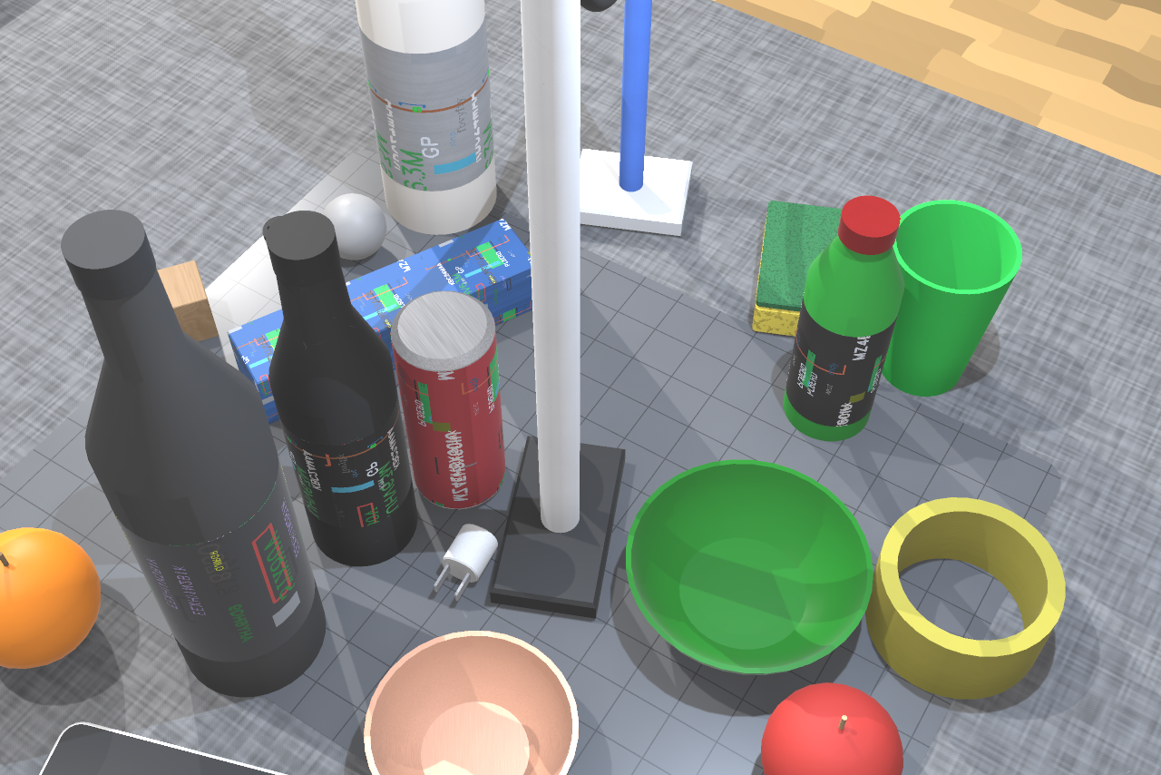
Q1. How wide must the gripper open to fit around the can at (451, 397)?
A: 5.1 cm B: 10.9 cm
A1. A

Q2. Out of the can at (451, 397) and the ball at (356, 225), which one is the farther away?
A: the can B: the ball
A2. B

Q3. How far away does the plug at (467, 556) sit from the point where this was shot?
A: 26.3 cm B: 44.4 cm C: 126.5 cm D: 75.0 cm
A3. D

